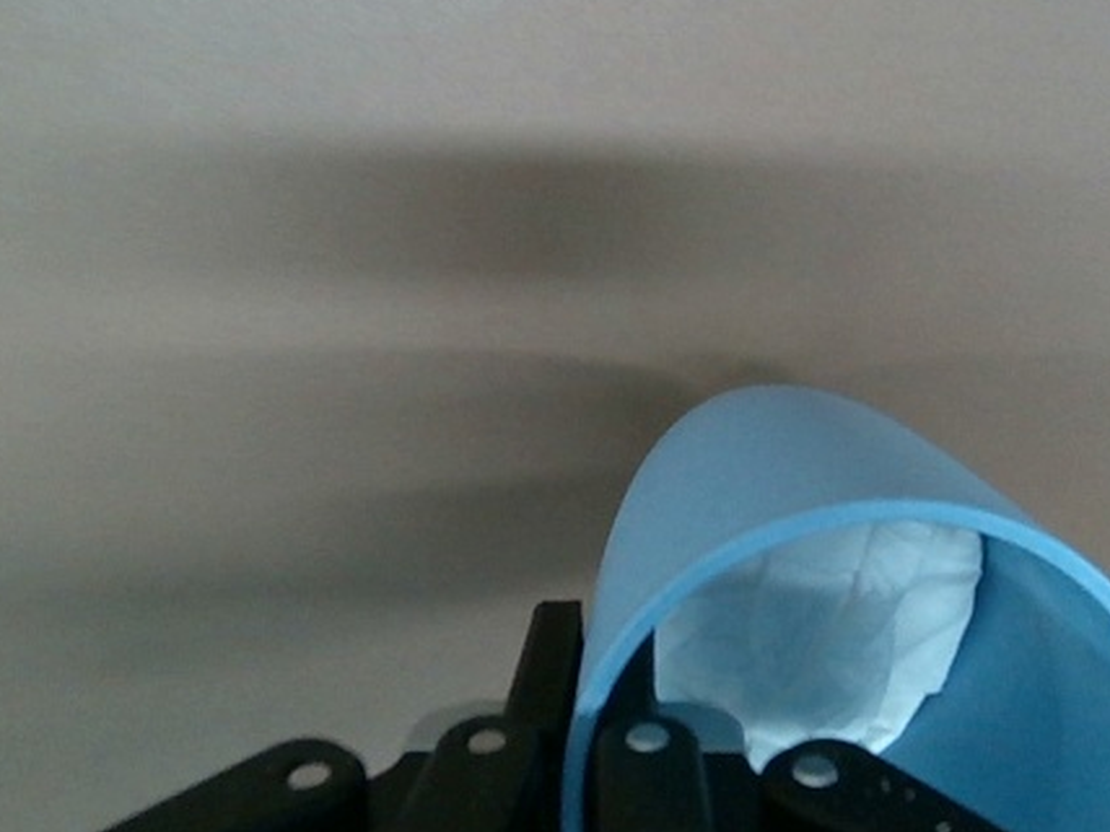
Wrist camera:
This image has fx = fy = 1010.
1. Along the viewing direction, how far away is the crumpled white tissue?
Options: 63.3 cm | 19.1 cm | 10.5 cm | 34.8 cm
19.1 cm
